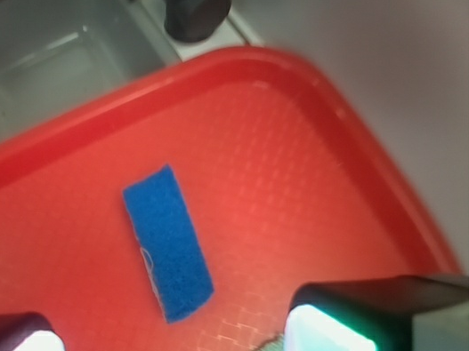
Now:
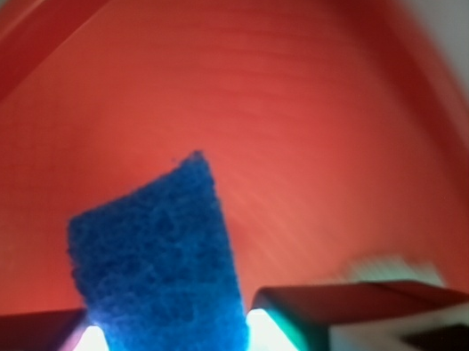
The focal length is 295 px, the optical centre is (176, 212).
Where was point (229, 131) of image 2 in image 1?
[250, 205]
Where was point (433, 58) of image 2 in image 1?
[412, 188]
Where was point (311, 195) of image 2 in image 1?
[303, 269]
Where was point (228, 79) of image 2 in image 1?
[257, 170]
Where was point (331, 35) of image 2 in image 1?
[337, 159]
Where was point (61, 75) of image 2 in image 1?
[142, 136]
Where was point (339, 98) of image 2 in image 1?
[336, 203]
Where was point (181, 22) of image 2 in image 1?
[234, 126]
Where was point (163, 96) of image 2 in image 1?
[208, 168]
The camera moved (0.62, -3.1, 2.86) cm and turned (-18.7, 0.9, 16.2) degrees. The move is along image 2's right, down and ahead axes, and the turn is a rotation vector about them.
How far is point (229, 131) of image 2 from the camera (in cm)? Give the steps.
Match in image 1: (250, 205)
Lens distortion: small
Without the rotation = (250, 205) rotated by (18.7, -0.9, -16.2) degrees = (231, 84)
Shift in y = 84 - 131 = -47 px
Pixels from centre = 84 - 212 = -128 px
Depth = (focal length · move down - pixels from centre · move ahead) / shift = (295 · (-3.1) - (-128) · 2.86) / (-47) = (-914.5 - (-366.08)) / (-47) = -548.42 / (-47) = 11.7 cm
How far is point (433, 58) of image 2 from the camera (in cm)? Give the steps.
Match in image 1: (412, 188)
Lens distortion: too large to triangulate
Depth by eye ≈ 10.3 cm
